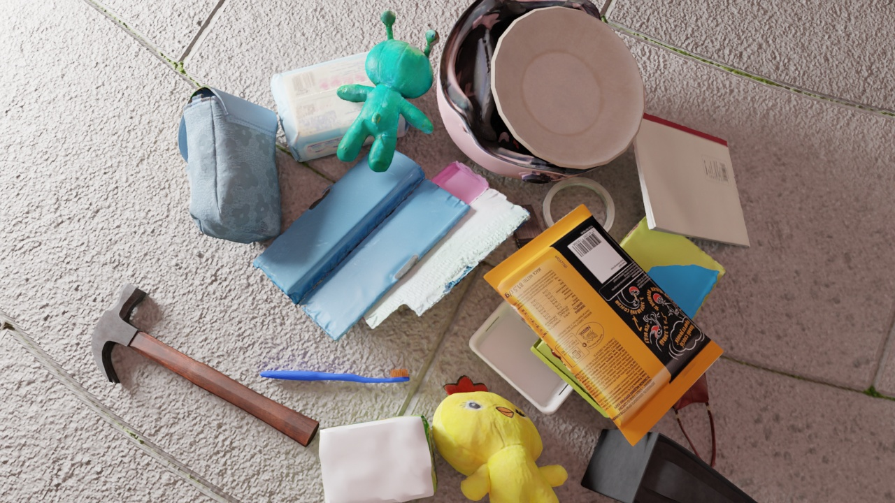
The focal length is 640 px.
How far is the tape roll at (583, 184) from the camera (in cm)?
84.0
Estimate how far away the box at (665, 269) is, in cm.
74.7
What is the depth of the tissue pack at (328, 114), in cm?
84.8
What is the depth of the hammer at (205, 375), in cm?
77.7
